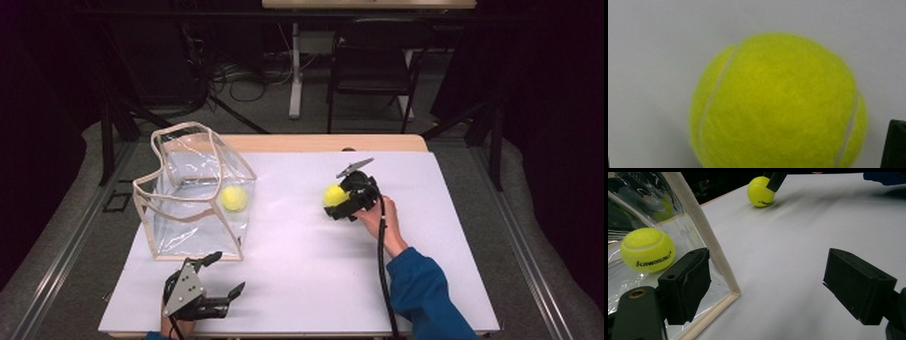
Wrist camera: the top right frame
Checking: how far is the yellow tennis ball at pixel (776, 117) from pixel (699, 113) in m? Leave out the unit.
0.030
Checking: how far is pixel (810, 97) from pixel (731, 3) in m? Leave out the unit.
0.117
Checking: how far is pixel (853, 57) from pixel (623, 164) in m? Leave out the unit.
0.141
